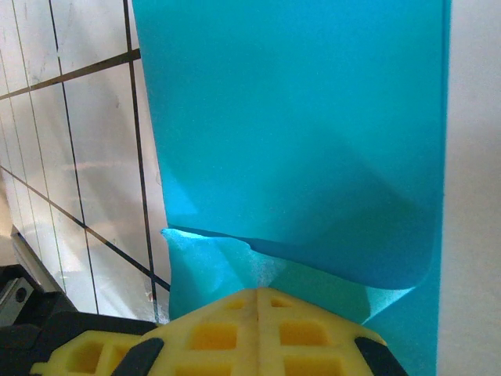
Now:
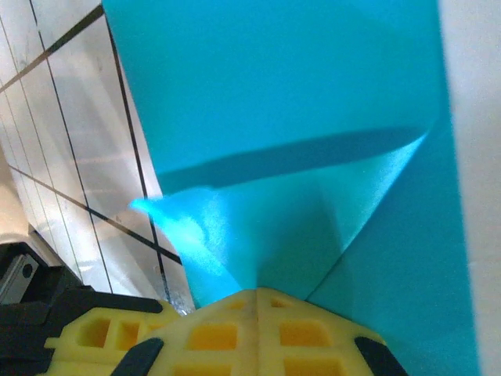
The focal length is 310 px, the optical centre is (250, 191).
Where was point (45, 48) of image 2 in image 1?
[62, 73]
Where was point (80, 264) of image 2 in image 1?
[65, 273]
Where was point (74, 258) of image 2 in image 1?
[60, 267]
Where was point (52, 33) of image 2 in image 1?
[72, 62]
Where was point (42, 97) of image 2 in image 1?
[51, 113]
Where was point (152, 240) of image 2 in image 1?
[147, 267]
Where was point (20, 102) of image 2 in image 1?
[26, 111]
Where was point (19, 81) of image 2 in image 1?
[28, 94]
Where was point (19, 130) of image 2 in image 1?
[20, 136]
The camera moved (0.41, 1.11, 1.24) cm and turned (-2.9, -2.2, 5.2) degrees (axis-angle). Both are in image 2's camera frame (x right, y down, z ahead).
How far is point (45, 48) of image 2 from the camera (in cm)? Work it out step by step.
In image 1: (62, 73)
Lens distortion: small
Without the rotation = (62, 73) rotated by (2.9, 2.2, -5.2) degrees = (64, 75)
Parallax in y = 75 − 48 = 27 px
Pixels from centre = 75 − 191 = -116 px
Depth = (focal length × move down − pixels from centre × move ahead) / parallax = (310 × 1.11 − (-116) × 1.24) / 27 = (344.1 − (-143.84)) / 27 = 487.94 / 27 = 18.1 cm
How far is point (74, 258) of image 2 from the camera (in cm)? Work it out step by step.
In image 1: (60, 267)
Lens distortion: small
Without the rotation = (60, 267) rotated by (2.9, 2.2, -5.2) degrees = (85, 265)
Parallax in x = 85 − 74 = 11 px
Pixels from centre = 85 − 250 = -165 px
Depth = (focal length × move right − pixels from centre × move ahead) / parallax = (310 × 0.41 − (-165) × 1.24) / 11 = (127.1 − (-204.6)) / 11 = 331.7 / 11 = 30.2 cm
